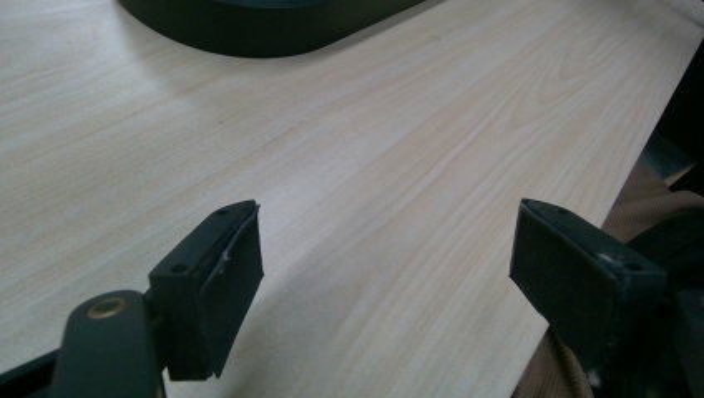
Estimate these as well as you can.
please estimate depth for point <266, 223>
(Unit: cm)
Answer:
Somewhere near 14.8 cm.
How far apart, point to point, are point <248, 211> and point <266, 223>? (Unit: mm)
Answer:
Straight line: 60 mm.
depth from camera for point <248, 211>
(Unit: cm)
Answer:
Roughly 8.9 cm.
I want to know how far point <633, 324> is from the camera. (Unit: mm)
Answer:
Roughly 64 mm.
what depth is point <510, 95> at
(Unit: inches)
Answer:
Estimated at 9.2 in.
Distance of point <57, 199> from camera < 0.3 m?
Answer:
yes
